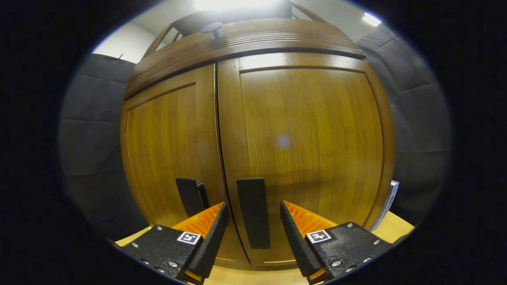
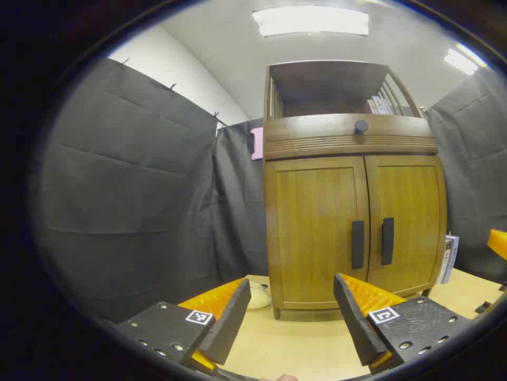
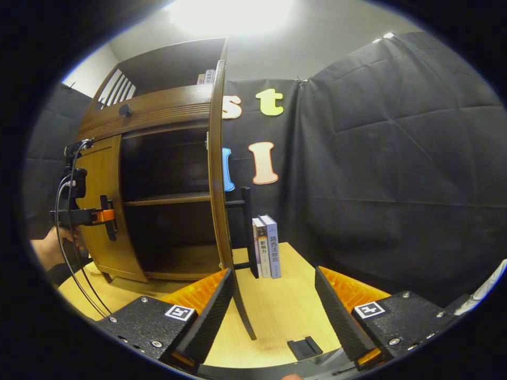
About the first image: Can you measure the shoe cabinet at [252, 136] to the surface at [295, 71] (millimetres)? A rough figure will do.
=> about 117 mm
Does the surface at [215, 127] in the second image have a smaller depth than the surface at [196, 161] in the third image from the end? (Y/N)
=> N
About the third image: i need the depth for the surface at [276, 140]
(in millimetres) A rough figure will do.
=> about 205 mm
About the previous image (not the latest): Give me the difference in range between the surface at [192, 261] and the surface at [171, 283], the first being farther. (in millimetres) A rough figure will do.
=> about 219 mm
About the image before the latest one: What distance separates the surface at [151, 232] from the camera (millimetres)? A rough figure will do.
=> about 948 mm
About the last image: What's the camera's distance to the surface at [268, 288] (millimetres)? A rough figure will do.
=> about 93 mm
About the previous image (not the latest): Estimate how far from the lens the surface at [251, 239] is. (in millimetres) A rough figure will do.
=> about 1388 mm
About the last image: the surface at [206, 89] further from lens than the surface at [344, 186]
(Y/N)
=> N
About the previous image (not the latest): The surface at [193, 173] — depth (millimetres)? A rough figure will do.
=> about 1402 mm
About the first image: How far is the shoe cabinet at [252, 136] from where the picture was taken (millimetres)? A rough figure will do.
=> about 163 mm
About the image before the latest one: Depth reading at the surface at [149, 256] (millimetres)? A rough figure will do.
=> about 879 mm
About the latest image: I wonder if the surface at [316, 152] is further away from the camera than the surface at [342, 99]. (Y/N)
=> Y
